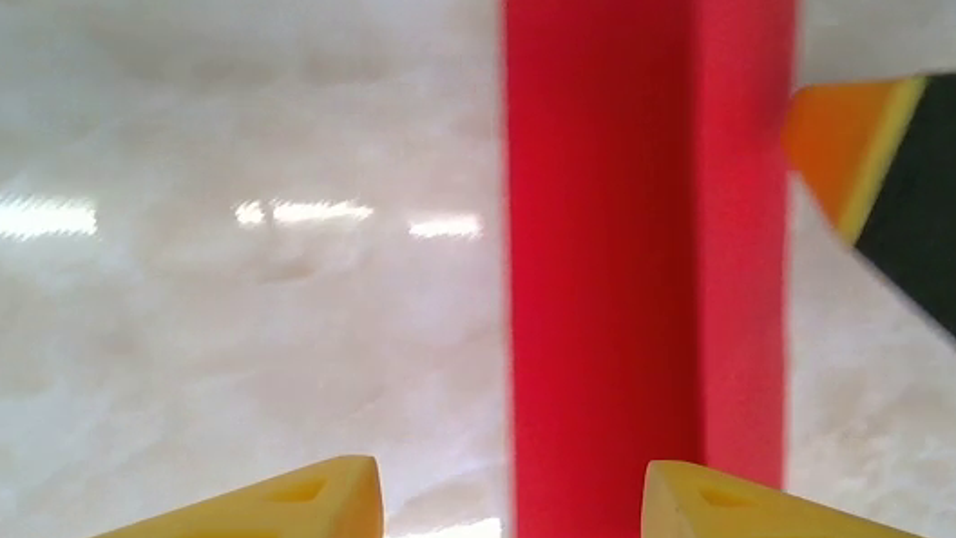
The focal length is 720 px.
Lateral shift needed to align the end effector with the spot seen at (629, 299)? Answer in cm. Leave out the unit. Positive means right.
+3.2
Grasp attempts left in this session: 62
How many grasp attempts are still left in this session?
There are 62 grasp attempts left in this session.
Give the along-axis distance from the fingertip plane to the spot seen at (629, 299). Answer in cm. Leave out the unit.
10.2
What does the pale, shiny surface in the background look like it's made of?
Polished marble or glossy tile
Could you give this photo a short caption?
Yellow gripper above a red object
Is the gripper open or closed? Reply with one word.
Open
